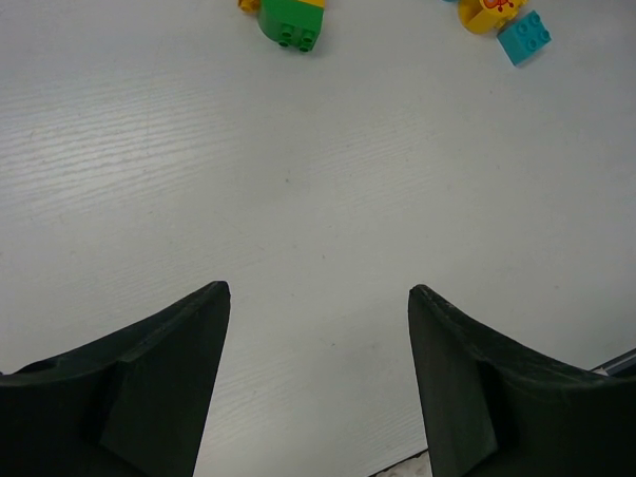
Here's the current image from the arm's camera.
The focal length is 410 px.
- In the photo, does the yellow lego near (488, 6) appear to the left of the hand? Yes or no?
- No.
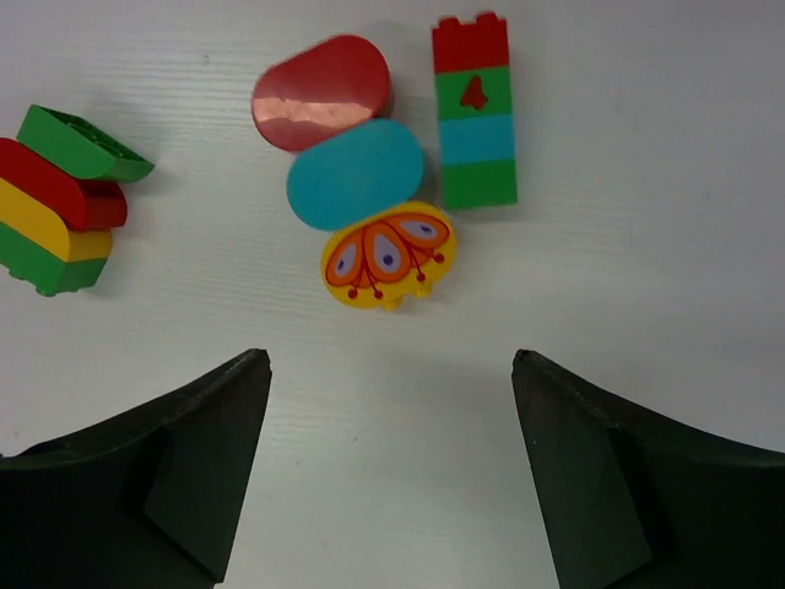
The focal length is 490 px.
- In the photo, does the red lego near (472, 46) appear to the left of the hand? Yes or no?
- No.
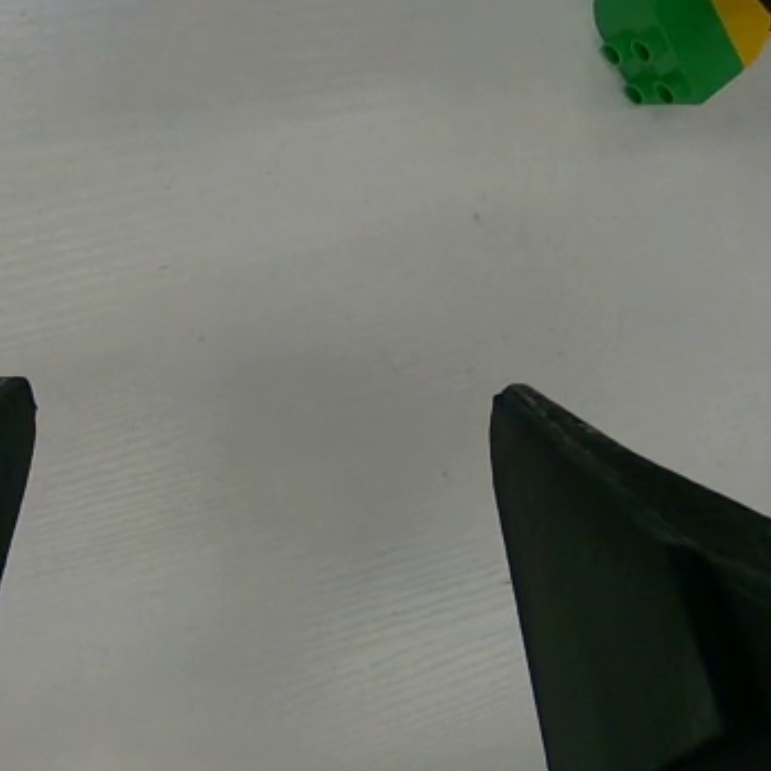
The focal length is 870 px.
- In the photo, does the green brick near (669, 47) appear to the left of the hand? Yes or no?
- No.
